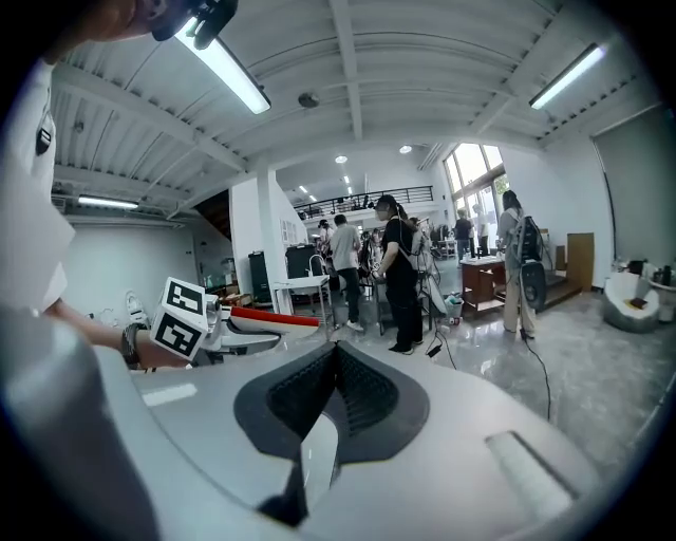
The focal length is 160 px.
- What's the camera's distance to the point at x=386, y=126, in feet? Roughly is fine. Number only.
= 6
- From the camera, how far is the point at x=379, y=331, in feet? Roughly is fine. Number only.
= 7
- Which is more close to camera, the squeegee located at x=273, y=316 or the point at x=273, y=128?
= squeegee located at x=273, y=316
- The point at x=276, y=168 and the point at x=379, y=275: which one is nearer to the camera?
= point at x=379, y=275
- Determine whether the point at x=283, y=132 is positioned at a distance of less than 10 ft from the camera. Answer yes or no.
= yes
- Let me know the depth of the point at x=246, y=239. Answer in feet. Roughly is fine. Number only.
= 9
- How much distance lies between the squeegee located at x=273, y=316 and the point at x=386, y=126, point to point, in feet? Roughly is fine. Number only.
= 9
